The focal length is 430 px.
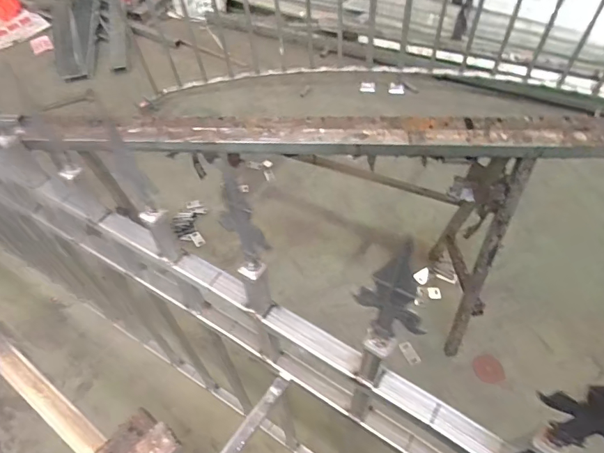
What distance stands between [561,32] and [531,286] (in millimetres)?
1082

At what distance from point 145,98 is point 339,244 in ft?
4.251

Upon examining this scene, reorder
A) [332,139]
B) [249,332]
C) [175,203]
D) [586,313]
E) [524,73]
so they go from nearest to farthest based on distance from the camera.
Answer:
1. [249,332]
2. [332,139]
3. [586,313]
4. [175,203]
5. [524,73]

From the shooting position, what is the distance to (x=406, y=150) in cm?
93.3

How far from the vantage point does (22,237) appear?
1.506 m

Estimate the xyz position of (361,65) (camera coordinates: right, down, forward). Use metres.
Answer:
(0.285, -0.784, 2.128)

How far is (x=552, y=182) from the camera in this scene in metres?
1.585

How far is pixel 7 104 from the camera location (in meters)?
2.139

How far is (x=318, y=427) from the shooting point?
44.95 inches

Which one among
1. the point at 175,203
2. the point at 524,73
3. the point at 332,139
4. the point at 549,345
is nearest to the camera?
the point at 332,139

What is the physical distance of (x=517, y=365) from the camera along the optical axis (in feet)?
4.534

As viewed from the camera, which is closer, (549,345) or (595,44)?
(549,345)

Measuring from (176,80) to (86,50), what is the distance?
71.0 cm

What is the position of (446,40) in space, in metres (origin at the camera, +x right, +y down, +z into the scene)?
(0.725, -0.943, 2.255)

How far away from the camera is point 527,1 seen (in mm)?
2257

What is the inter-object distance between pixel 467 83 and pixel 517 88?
21.4 cm

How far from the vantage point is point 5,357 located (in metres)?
0.692

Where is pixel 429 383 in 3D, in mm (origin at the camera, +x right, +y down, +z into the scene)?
(393, 490, 1385)

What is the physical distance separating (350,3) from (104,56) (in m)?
1.381

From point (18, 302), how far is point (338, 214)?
49.34 inches

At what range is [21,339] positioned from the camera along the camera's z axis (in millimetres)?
1444

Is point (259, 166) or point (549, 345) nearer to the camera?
point (549, 345)
